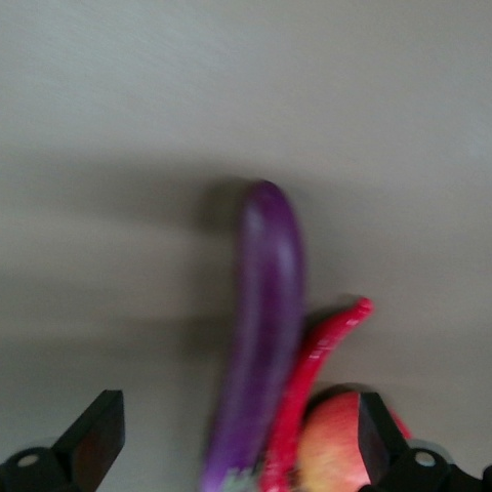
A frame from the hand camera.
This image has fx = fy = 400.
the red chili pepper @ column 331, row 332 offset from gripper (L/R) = 2 in right.
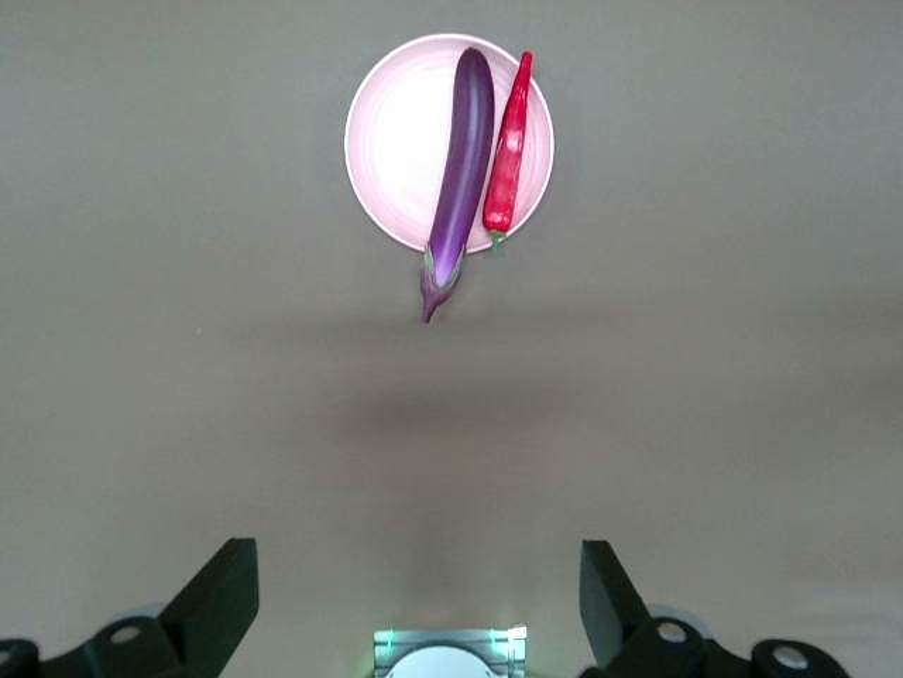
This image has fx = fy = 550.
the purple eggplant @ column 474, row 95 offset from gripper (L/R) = 1 in right.
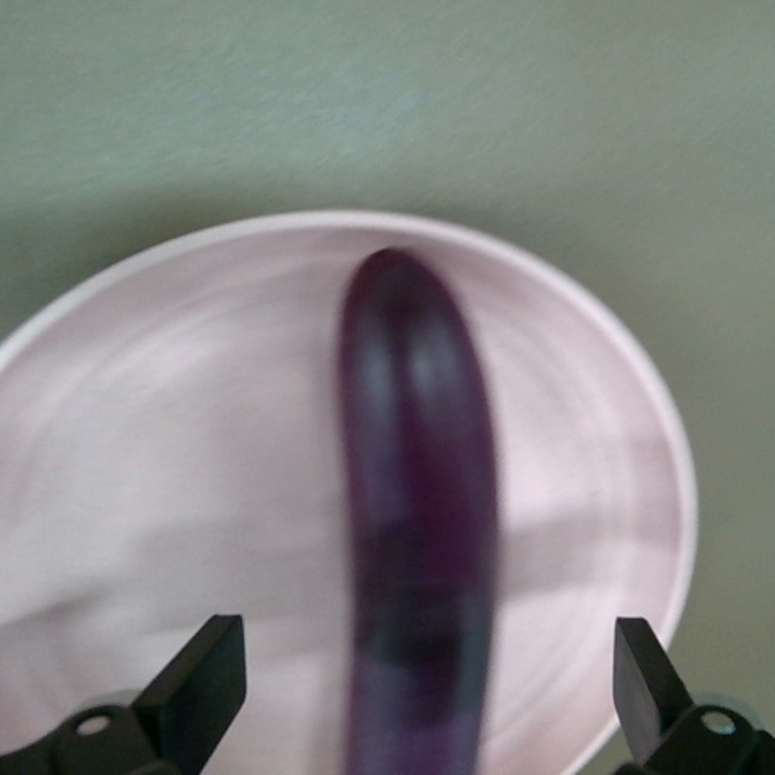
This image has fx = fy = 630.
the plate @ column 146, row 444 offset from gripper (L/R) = 3 in left.
